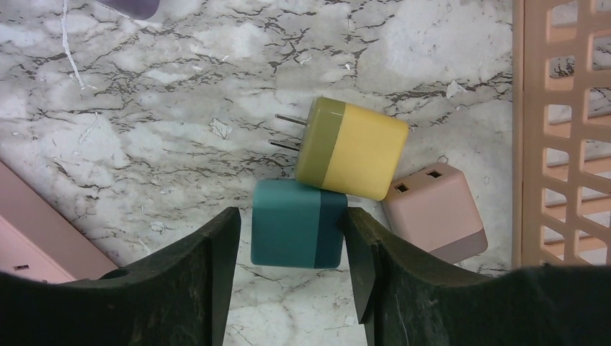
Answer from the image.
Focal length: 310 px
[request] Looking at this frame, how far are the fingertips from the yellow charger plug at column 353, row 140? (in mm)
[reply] 44 millimetres
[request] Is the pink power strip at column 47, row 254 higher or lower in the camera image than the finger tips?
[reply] lower
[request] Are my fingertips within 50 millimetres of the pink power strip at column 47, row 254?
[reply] no
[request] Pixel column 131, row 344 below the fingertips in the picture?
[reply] yes
